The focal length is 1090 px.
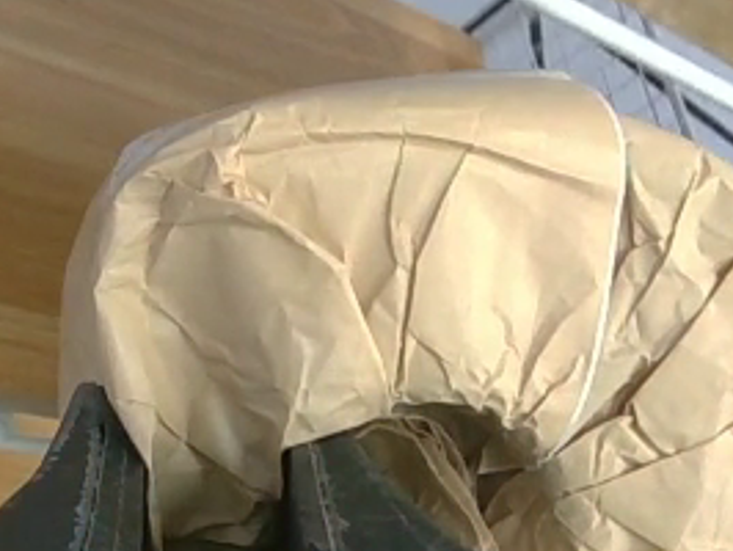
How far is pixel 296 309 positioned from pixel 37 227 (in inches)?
6.39

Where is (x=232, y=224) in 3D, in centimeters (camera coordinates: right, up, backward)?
(-1.4, 0.5, -11.5)

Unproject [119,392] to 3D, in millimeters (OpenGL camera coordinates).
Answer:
(-27, -13, -116)

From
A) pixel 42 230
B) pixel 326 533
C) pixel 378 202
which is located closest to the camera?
pixel 326 533

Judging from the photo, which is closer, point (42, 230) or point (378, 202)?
point (378, 202)

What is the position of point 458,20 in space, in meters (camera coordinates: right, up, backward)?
(0.053, 0.151, -0.655)

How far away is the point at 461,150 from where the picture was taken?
0.121m

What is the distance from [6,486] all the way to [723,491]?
408 mm

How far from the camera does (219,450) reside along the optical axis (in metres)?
0.117

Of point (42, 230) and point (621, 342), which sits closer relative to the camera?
point (621, 342)

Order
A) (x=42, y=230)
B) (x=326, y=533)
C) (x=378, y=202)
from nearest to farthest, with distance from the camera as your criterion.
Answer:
1. (x=326, y=533)
2. (x=378, y=202)
3. (x=42, y=230)

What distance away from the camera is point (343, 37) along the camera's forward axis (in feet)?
1.255

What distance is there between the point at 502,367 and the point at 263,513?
3.1cm

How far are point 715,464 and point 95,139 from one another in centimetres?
19.9

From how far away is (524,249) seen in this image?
0.123m

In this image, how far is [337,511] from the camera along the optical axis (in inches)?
4.02

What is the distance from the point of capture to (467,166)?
0.121 meters

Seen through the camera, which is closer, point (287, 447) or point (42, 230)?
point (287, 447)

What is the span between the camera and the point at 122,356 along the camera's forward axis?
4.57 inches

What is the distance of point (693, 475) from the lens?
0.131 m

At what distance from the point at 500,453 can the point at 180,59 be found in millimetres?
222

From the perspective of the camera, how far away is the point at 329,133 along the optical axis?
118 millimetres
